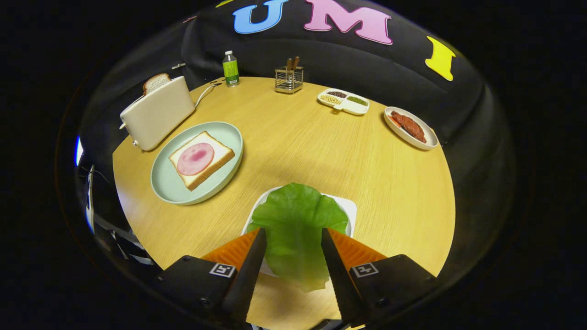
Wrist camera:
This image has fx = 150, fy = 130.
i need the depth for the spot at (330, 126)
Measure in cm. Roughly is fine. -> 33 cm
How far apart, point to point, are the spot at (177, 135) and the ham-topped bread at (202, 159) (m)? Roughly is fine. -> 0.12 m
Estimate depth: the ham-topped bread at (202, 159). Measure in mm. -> 218 mm
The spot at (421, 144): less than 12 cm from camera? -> No
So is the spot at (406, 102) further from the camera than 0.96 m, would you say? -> No
